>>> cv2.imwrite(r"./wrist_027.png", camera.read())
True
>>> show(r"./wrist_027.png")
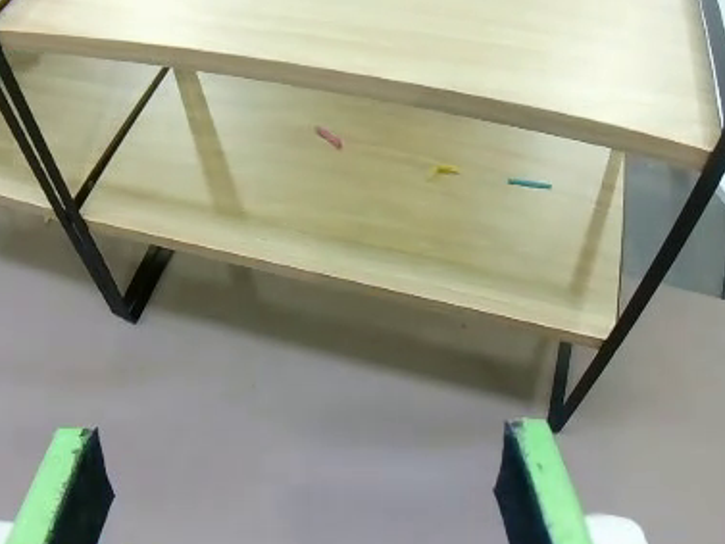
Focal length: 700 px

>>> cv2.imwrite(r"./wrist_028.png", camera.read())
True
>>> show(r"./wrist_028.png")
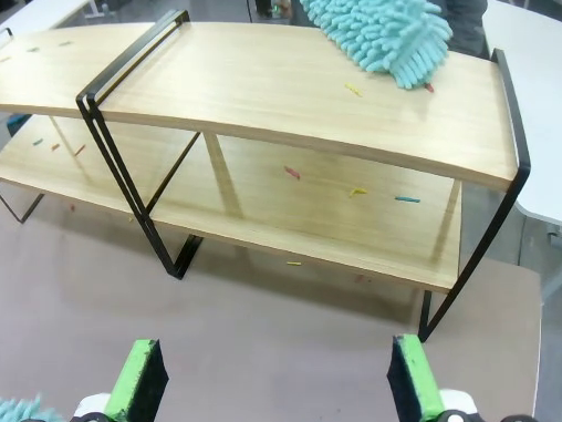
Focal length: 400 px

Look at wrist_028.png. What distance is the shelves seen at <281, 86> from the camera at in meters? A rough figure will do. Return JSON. {"answer_m": 0.37}
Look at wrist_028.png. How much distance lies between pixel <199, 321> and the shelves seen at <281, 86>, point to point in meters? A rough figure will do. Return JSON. {"answer_m": 0.38}
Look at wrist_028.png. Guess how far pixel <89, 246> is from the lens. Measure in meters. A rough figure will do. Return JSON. {"answer_m": 0.69}
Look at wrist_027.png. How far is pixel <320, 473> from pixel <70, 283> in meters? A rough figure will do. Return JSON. {"answer_m": 0.31}
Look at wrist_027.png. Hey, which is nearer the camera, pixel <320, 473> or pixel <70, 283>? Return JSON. {"answer": "pixel <320, 473>"}
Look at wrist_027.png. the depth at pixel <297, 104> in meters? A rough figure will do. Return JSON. {"answer_m": 0.56}
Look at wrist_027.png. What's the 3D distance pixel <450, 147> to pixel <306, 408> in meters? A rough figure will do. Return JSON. {"answer_m": 0.25}
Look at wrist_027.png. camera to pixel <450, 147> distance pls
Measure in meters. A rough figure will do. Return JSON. {"answer_m": 0.53}
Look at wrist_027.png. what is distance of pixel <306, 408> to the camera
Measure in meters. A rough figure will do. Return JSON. {"answer_m": 0.58}
